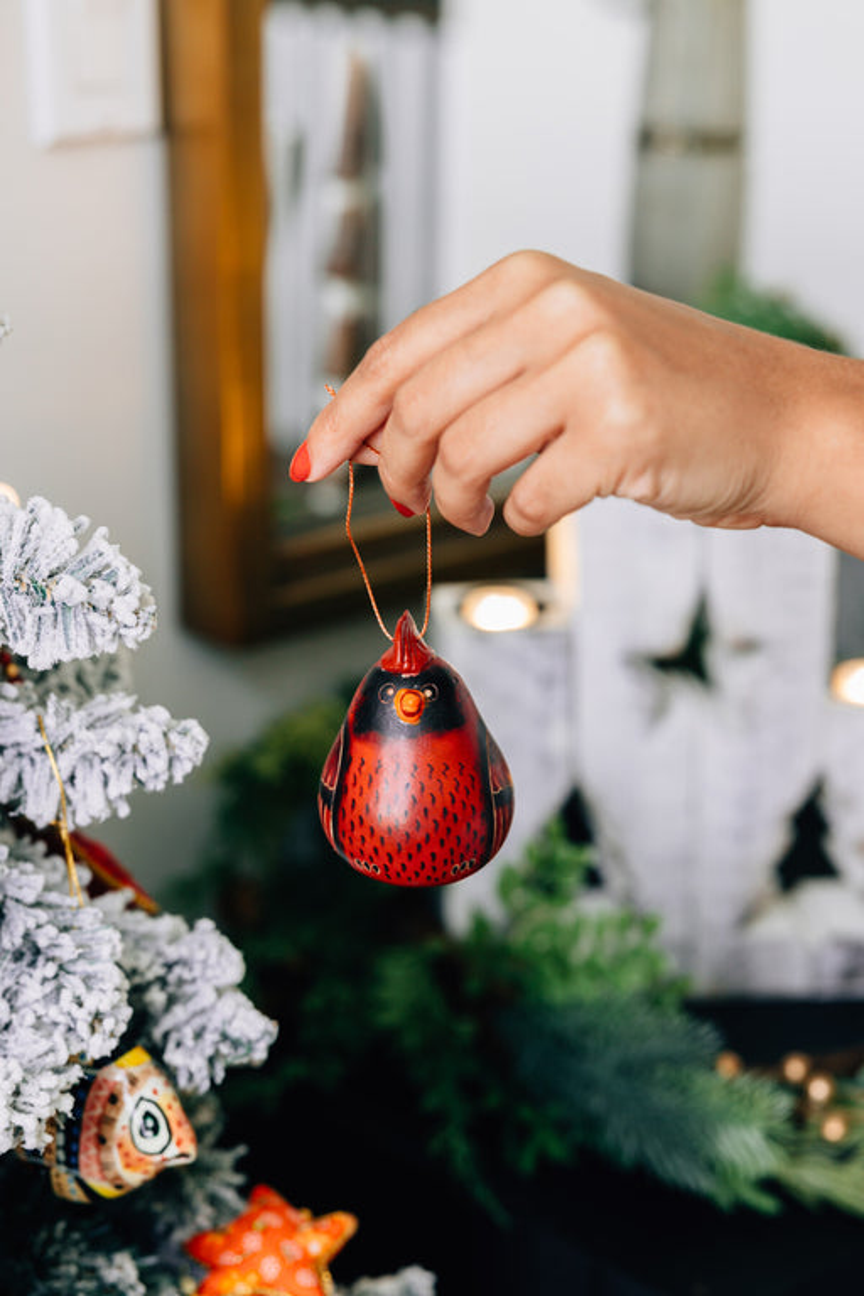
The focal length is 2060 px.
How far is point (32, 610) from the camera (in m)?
0.57
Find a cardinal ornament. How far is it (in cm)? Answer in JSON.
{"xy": [414, 772], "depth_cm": 62.2}
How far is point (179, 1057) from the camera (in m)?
0.62
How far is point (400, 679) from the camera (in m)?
0.63
